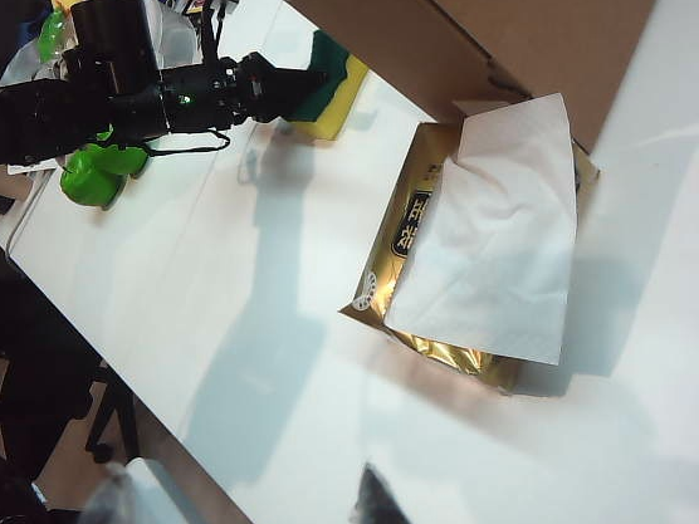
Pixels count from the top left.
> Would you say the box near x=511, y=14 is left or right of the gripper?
Right for the box.
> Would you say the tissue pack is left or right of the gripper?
Right for the tissue pack.
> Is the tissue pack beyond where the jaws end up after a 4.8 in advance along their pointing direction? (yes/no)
Yes
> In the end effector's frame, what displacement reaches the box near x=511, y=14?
The gripper should go 3.9 in to the right, 1.4 in up and 8.8 in forward.
